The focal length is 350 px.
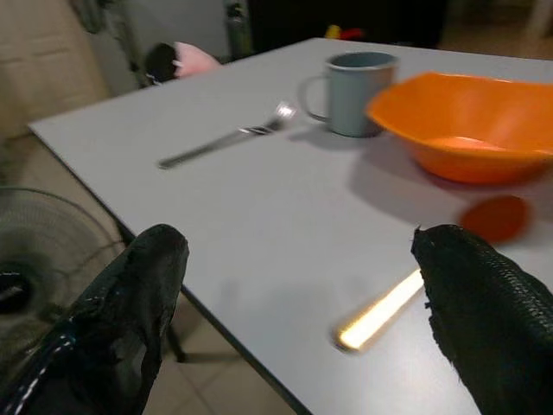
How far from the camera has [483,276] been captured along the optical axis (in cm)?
7.2

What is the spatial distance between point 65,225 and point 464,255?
92.8 cm

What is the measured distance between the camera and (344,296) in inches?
9.31

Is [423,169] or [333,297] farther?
[423,169]

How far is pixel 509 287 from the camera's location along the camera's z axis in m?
0.07

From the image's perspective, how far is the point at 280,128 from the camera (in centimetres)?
46.3

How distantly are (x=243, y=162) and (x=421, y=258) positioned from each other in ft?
1.05

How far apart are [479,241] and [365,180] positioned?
27.2 centimetres

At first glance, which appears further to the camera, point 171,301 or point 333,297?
point 333,297

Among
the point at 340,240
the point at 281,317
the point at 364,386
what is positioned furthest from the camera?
the point at 340,240

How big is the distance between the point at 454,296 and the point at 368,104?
0.36 m

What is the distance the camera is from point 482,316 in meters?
0.07

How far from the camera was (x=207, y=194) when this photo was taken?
355 millimetres

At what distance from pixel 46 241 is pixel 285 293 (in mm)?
805

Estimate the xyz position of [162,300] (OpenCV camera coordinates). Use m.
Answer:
(-0.026, 0.022, 0.080)

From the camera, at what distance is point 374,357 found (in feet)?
0.66

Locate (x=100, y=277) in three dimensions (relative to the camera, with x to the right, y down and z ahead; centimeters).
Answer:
(-3.5, 1.4, 7.0)

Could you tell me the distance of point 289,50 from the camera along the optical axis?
800mm

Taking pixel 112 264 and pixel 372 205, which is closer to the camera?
pixel 112 264

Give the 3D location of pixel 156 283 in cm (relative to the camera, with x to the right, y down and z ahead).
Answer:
(-2.6, 1.7, 7.7)

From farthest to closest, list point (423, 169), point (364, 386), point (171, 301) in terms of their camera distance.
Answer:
point (423, 169) > point (364, 386) > point (171, 301)

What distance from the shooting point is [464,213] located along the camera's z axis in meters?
0.29
